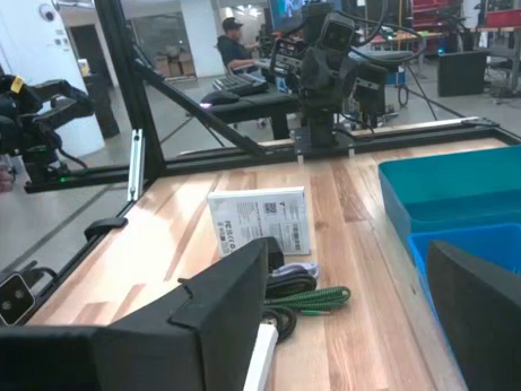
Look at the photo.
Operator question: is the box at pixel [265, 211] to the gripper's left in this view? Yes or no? yes
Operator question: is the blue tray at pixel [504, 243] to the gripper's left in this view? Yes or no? no
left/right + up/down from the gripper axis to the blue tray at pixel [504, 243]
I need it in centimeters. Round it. It's 18cm to the right and 12cm down.
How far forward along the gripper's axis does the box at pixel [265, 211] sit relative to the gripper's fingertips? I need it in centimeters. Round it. Something like 31cm.
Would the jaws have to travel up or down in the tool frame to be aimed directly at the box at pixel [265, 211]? It's down in the gripper's frame.
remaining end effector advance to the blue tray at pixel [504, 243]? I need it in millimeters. The blue tray at pixel [504, 243]: 223mm.
